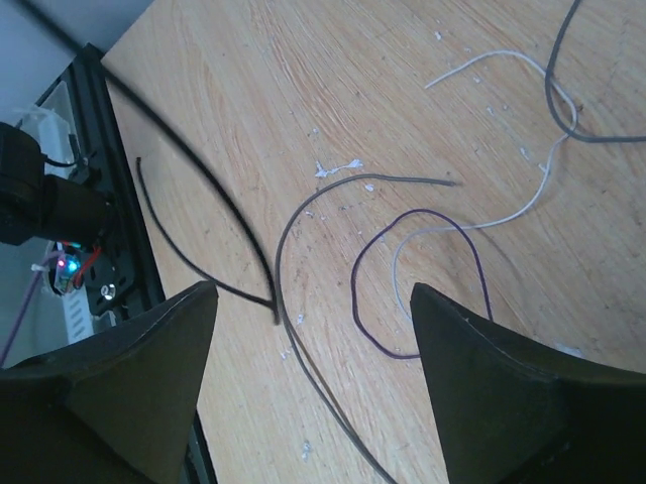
depth of the surface at x=38, y=57 ... 567 mm
farther from camera (the surface at x=628, y=341 vs the surface at x=532, y=390) ... the surface at x=628, y=341
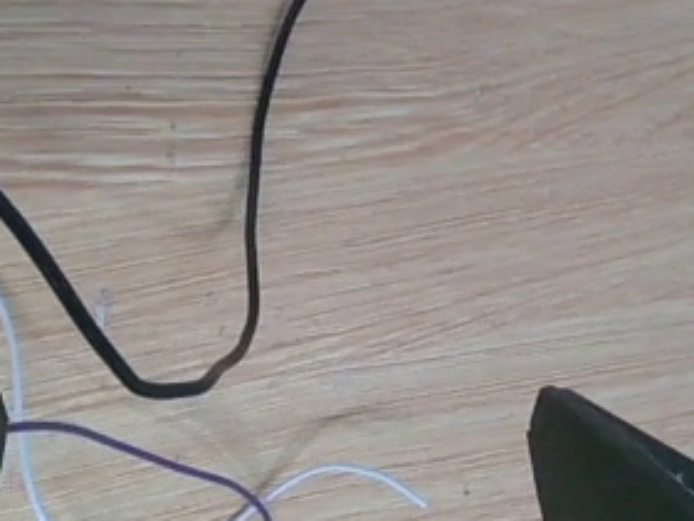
depth of the surface at x=403, y=60 ... 264 mm
farther from camera (the surface at x=586, y=100 vs the surface at x=45, y=82) ... the surface at x=586, y=100
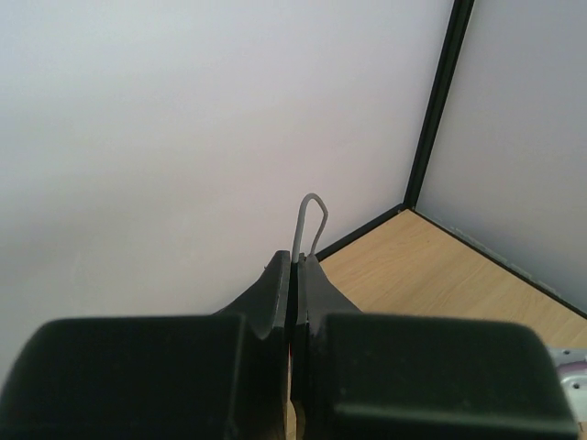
depth of the surface at x=304, y=94 ... 613 mm
farther from camera (the surface at x=196, y=305 vs the surface at x=79, y=97) ... the surface at x=196, y=305
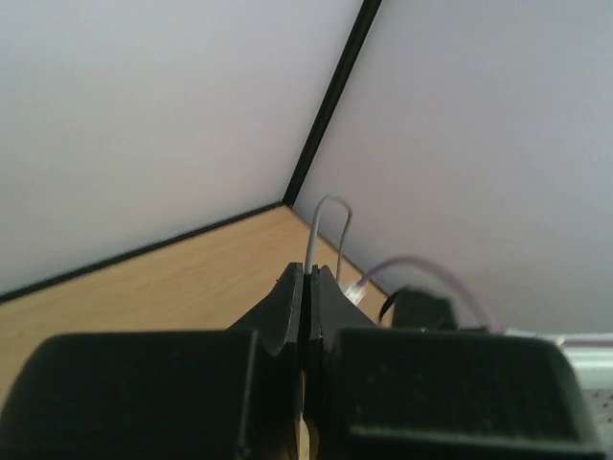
depth of the surface at x=155, y=137 ... 682 mm
farther from camera (the surface at x=331, y=93 vs the surface at x=34, y=128) ... the surface at x=331, y=93
